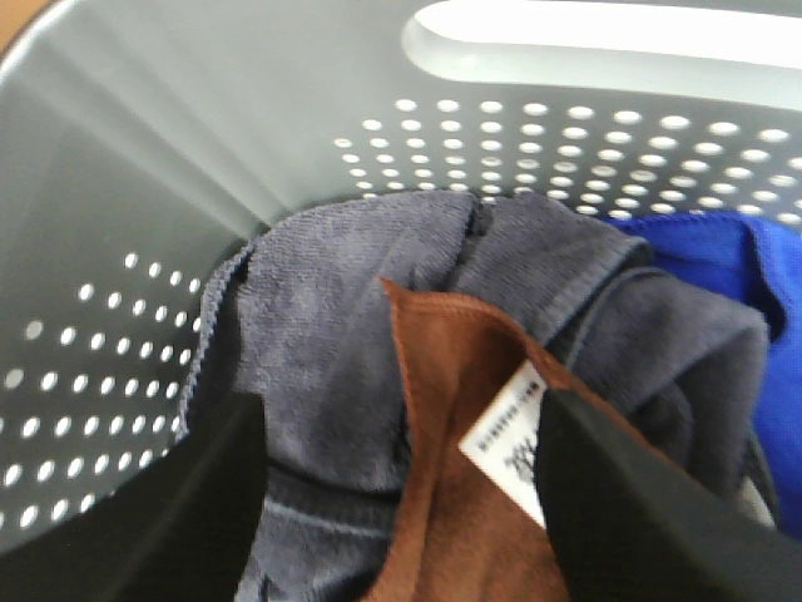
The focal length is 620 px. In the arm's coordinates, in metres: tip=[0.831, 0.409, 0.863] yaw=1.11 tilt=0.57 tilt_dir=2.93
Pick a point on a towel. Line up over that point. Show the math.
Towel: pixel (439, 378)
Where the gripper would land: (411, 429)
Offset right in the image ≈ 0.006 m
Offset up in the image ≈ 0.012 m
Image right, in the arm's axes = (cos(yaw), sin(yaw)) = (cos(1.11), sin(1.11)) = (0.445, 0.896)
Image up, in the arm's axes = (-sin(yaw), cos(yaw)) = (-0.896, 0.445)
Move = offset right * image right + offset up * image up = 0.006 * (0.445, 0.896) + 0.012 * (-0.896, 0.445) = (-0.008, 0.011) m
New position = tip + move = (0.831, 0.409) + (-0.008, 0.011) = (0.823, 0.420) m
Length of the move = sqrt((-0.008)^2 + 0.011^2) = 0.014 m
Lined up to begin with (within 0.02 m)? 0.014 < 0.02, so yes
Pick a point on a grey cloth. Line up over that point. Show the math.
Grey cloth: pixel (327, 315)
Where the gripper would land: (411, 429)
Offset right in the image ≈ -0.029 m
Offset up in the image ≈ 0.030 m
Image right, in the arm's axes = (cos(yaw), sin(yaw)) = (cos(1.11), sin(1.11)) = (0.445, 0.896)
Image up, in the arm's axes = (-sin(yaw), cos(yaw)) = (-0.896, 0.445)
Move = offset right * image right + offset up * image up = -0.029 * (0.445, 0.896) + 0.030 * (-0.896, 0.445) = (-0.040, -0.013) m
New position = tip + move = (0.831, 0.409) + (-0.040, -0.013) = (0.791, 0.396) m
Length of the move = sqrt((-0.040)^2 + (-0.013)^2) = 0.042 m
Lined up to begin with (within 0.02 m)? 0.042 >= 0.02, so no
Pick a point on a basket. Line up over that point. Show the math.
Basket: pixel (189, 126)
Where the gripper would land: (411, 429)
Offset right in the image ≈ -0.051 m
Offset up in the image ≈ 0.069 m
Image right, in the arm's axes = (cos(yaw), sin(yaw)) = (cos(1.11), sin(1.11)) = (0.445, 0.896)
Image up, in the arm's axes = (-sin(yaw), cos(yaw)) = (-0.896, 0.445)
Move = offset right * image right + offset up * image up = -0.051 * (0.445, 0.896) + 0.069 * (-0.896, 0.445) = (-0.085, -0.015) m
New position = tip + move = (0.831, 0.409) + (-0.085, -0.015) = (0.746, 0.394) m
Length of the move = sqrt((-0.085)^2 + (-0.015)^2) = 0.086 m
Lined up to begin with (within 0.02 m)? 0.086 >= 0.02, so no
